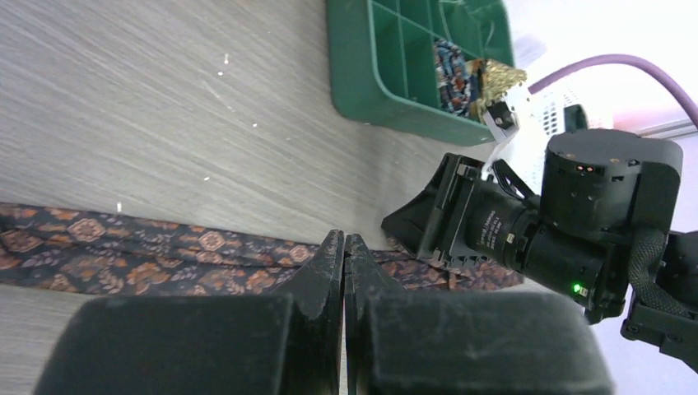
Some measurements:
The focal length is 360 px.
Operator: Relative to the gripper, how far over to the left or right is the green tray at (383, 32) (meters)? Answer in JSON. Use signs: + is left.
Robot: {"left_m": -0.044}
Operator: How much further along its pointing direction must the tool tip go to reach the level of the green tray (meters)? Answer in JSON.
Robot: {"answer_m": 0.330}
